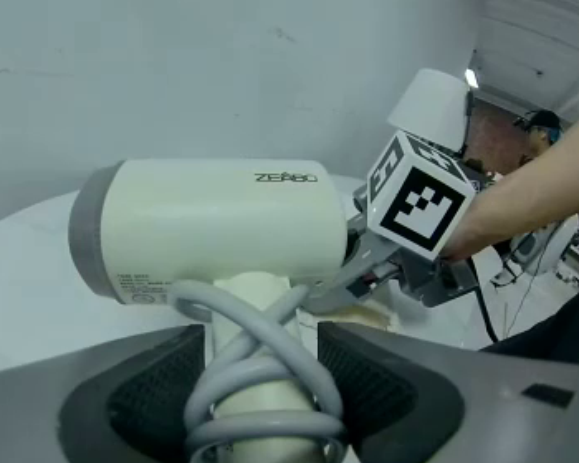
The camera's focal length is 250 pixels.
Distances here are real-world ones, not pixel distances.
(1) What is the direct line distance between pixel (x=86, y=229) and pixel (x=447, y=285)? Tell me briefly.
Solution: approx 29 cm
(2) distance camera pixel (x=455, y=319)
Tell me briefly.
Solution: Estimated at 34 cm.
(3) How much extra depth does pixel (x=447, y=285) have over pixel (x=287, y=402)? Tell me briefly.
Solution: Looks like 16 cm.
